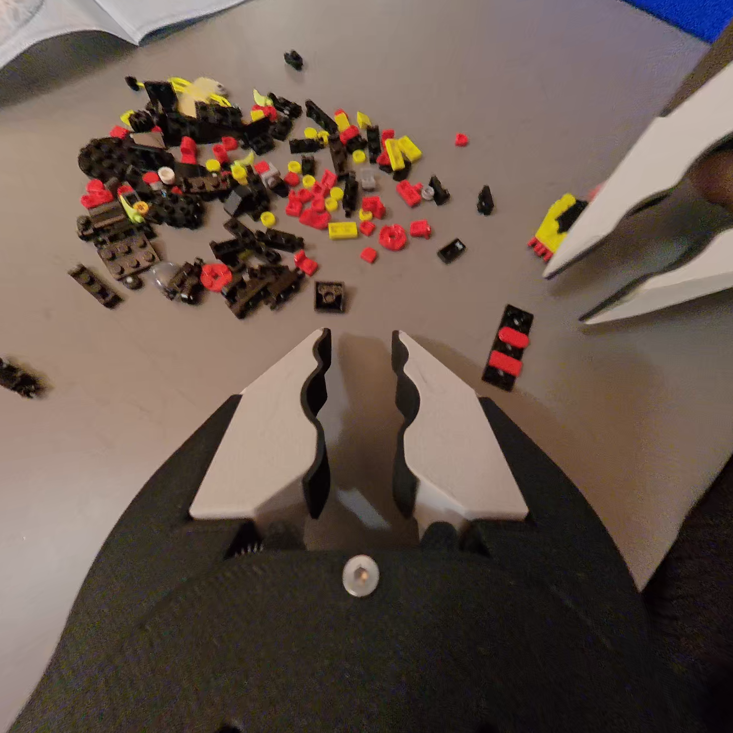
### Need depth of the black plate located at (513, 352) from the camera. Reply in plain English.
In this image, the depth of the black plate located at (513, 352) is roughly 16.8 cm.

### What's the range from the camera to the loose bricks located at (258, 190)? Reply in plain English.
From the viewpoint of this photo, the loose bricks located at (258, 190) is 17.5 cm away.

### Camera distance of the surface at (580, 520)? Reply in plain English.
The surface at (580, 520) lies at roughly 6.2 cm from the camera.

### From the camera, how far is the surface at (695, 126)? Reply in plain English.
The range from the camera to the surface at (695, 126) is 11.1 cm.

